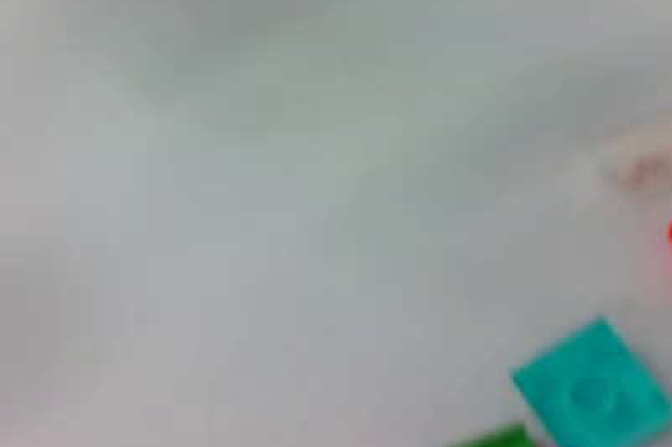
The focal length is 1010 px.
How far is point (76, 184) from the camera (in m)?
0.40
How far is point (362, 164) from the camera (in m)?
0.36
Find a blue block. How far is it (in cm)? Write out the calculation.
Pixel: (595, 399)
Opposite edges: (548, 429), (641, 365)
Span in the image = sqrt((641 - 548)^2 + (429 - 365)^2) = 113 px
Physical span: about 3.1 cm
Depth = focal length * physical span / span in the image = 1010 * 3.1 / 113 = 27.7 cm
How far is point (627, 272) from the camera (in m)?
0.31
